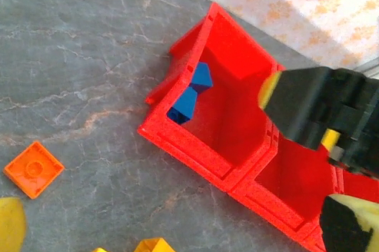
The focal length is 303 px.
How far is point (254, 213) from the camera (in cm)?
37.1
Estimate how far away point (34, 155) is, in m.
0.238
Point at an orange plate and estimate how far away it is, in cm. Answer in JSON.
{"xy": [34, 168], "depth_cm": 23.4}
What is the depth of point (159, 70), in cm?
37.3
